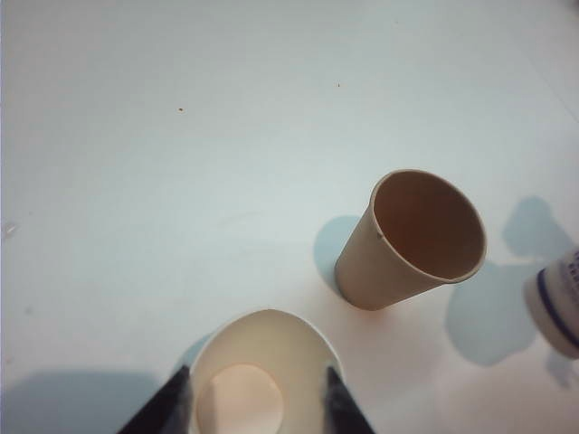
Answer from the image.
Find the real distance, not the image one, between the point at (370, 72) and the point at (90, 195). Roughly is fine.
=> It's about 0.31 m.
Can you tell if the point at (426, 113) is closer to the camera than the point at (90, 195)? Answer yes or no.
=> No.
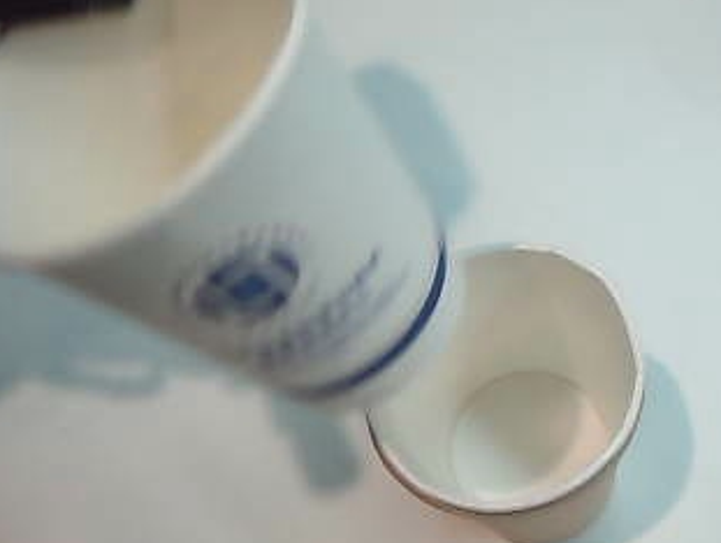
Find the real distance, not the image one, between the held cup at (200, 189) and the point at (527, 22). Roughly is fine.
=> It's about 0.31 m.
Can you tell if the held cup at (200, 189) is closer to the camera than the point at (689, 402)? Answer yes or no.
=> Yes.
